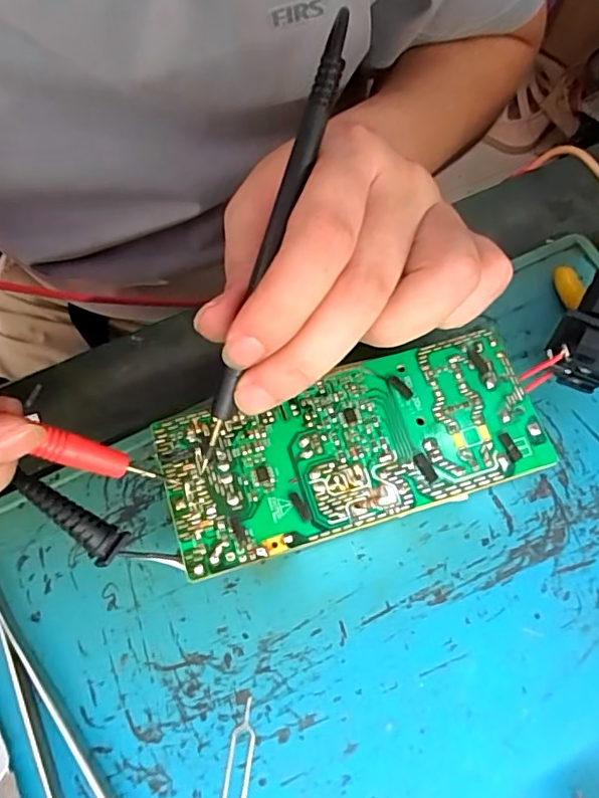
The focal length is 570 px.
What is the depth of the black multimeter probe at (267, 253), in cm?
18.0
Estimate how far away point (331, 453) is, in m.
0.20
